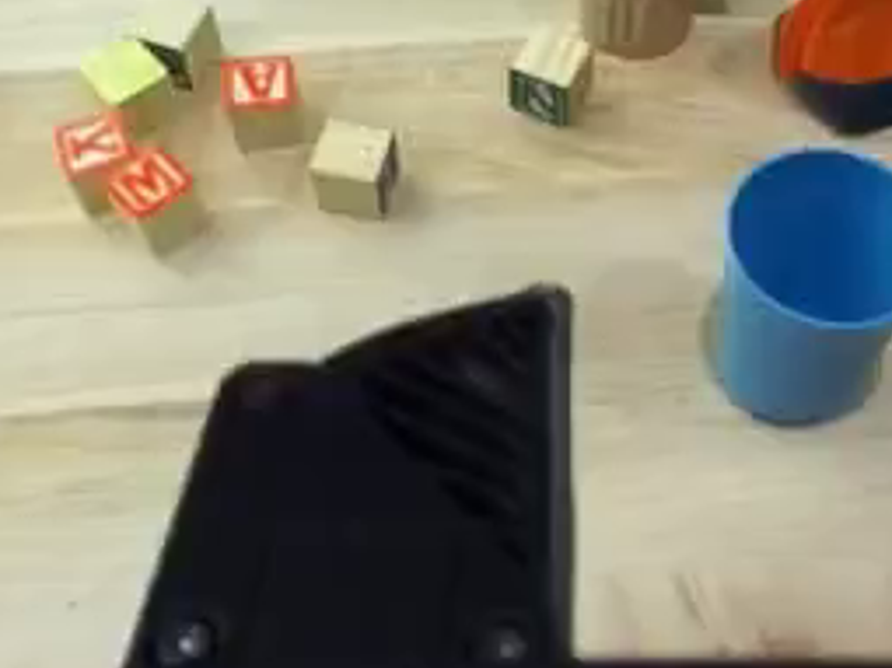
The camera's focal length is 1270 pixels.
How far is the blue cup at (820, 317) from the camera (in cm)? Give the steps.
Actual span ≈ 11.4 cm
Endpoints: (804, 426), (845, 149)
Span in pixels = sqrt((845 - 804)^2 + (426 - 149)^2) = 280 px
Distance from the camera = focal length * actual span / span in pixels = 1270 * 11.4 / 280 = 51.7 cm
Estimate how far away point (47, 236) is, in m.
0.562
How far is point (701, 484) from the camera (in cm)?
50.5
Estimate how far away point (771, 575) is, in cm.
48.6
